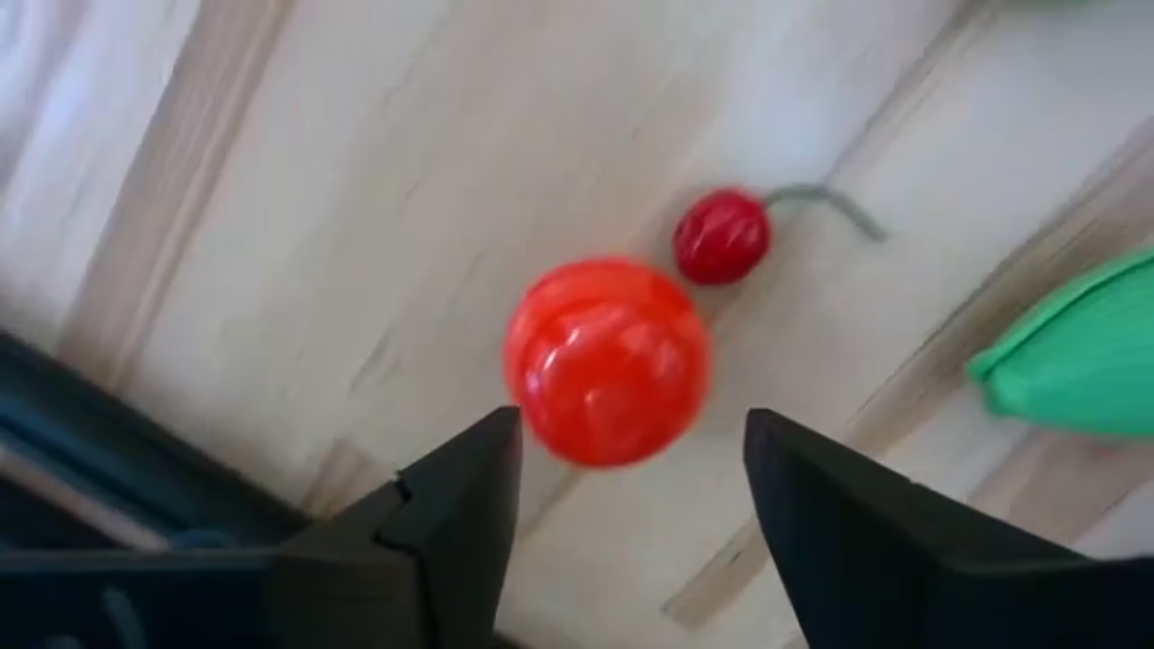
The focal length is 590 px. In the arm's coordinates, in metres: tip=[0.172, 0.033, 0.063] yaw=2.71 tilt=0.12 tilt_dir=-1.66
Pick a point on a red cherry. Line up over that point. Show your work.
Red cherry: pixel (723, 235)
Where the gripper would land: (630, 379)
Error right in the picture ≈ 0.024 m
Error up in the picture ≈ 0.033 m
Picture right, in the arm's axes = (cos(yaw), sin(yaw)) = (cos(2.71), sin(2.71)) = (-0.908, 0.418)
Picture up, in the arm's axes = (-sin(yaw), cos(yaw)) = (-0.418, -0.908)
Move = error right × picture right + error up × picture up = 0.024 × (-0.908, 0.418) + 0.033 × (-0.418, -0.908) = (-0.036, -0.020) m
New position = tip + move = (0.172, 0.033) + (-0.036, -0.020) = (0.136, 0.013) m
Length of the move = √((-0.036)² + (-0.020)²) = 0.041 m
Lined up before moving (within 0.02 m)? 0.041 ≥ 0.02, so no
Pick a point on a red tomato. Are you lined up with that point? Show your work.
Red tomato: pixel (606, 343)
Where the gripper would land: (630, 379)
Error right in the picture ≈ -0.005 m
Error up in the picture ≈ 0.009 m
Picture right, in the arm's axes = (cos(yaw), sin(yaw)) = (cos(2.71), sin(2.71)) = (-0.908, 0.418)
Picture up, in the arm's axes = (-sin(yaw), cos(yaw)) = (-0.418, -0.908)
Move = error right × picture right + error up × picture up = -0.005 × (-0.908, 0.418) + 0.009 × (-0.418, -0.908) = (0.001, -0.010) m
New position = tip + move = (0.172, 0.033) + (0.001, -0.010) = (0.173, 0.023) m
Length of the move = √(0.001² + (-0.010)²) = 0.010 m
Lined up (within 0.02 m)? 0.010 < 0.02, so yes
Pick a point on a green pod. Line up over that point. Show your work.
Green pod: pixel (1064, 375)
Where the gripper would land: (630, 379)
Error right in the picture ≈ 0.111 m
Error up in the picture ≈ -0.002 m
Picture right, in the arm's axes = (cos(yaw), sin(yaw)) = (cos(2.71), sin(2.71)) = (-0.908, 0.418)
Picture up, in the arm's axes = (-sin(yaw), cos(yaw)) = (-0.418, -0.908)
Move = error right × picture right + error up × picture up = 0.111 × (-0.908, 0.418) + (-0.002) × (-0.418, -0.908) = (-0.100, 0.048) m
New position = tip + move = (0.172, 0.033) + (-0.100, 0.048) = (0.072, 0.081) m
Length of the move = √((-0.100)² + 0.048²) = 0.111 m
Lined up before moving (within 0.02 m)? 0.111 ≥ 0.02, so no
